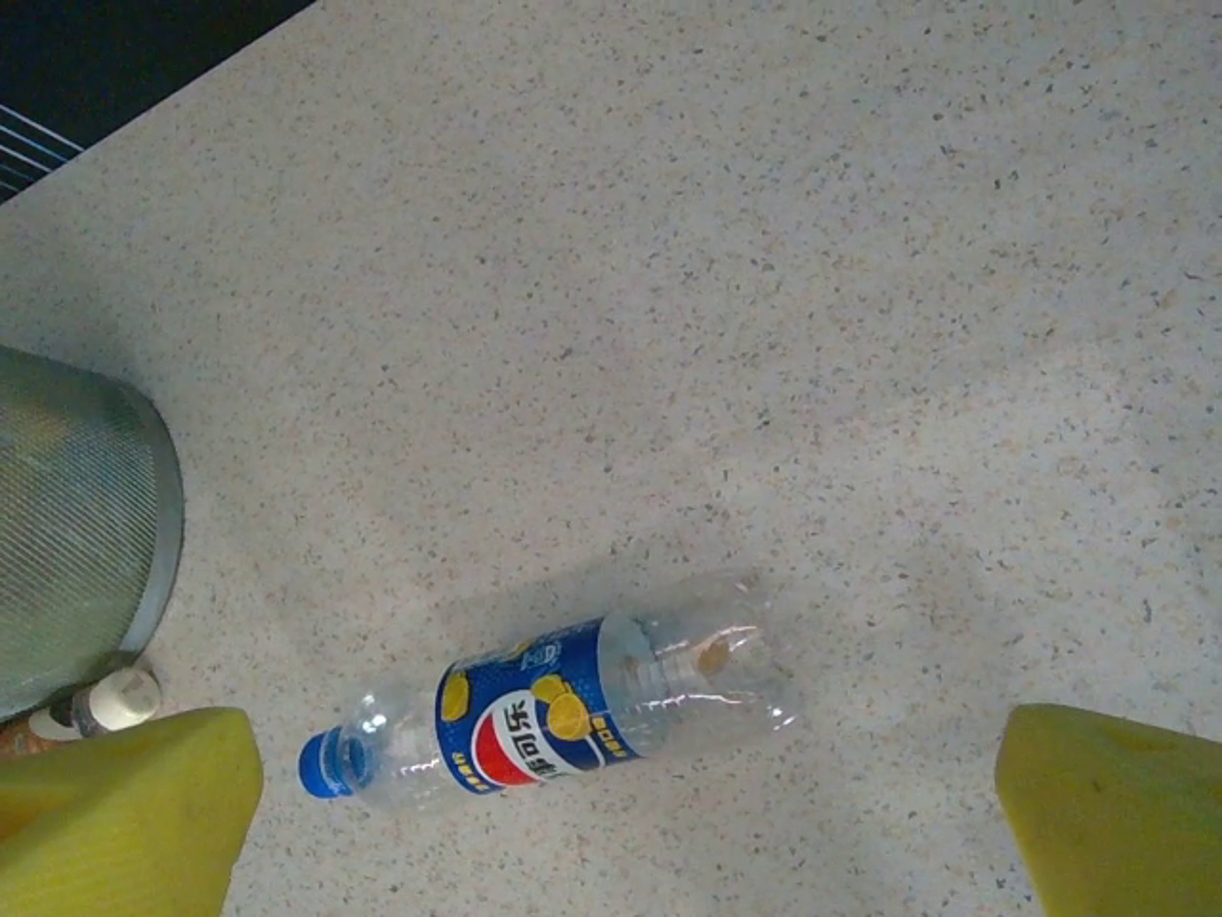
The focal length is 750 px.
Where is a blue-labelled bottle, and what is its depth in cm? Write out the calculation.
Position in the image: (676, 673)
Edge pixels: (311, 793), (770, 643)
Size in pixels = √((770 - 311)² + (793 - 643)²) = 483 px
True size ≈ 21.9 cm
Depth = focal length × true size / size in pixels = 750 × 21.9 / 483 = 34.0 cm
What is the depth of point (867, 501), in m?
0.298
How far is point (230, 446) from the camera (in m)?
0.439
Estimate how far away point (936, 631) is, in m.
0.282
